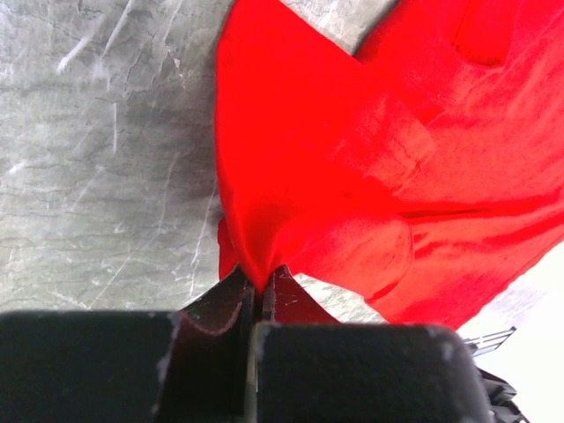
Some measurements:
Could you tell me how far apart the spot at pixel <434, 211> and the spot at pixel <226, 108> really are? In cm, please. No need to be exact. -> Approximately 20 cm.
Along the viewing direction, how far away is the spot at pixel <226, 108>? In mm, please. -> Approximately 147 mm.
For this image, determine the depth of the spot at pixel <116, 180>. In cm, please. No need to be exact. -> Approximately 15 cm.
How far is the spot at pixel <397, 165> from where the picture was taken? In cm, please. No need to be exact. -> Approximately 22 cm.
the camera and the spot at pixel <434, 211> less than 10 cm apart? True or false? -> False.
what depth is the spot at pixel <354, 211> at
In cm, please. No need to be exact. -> Approximately 21 cm.
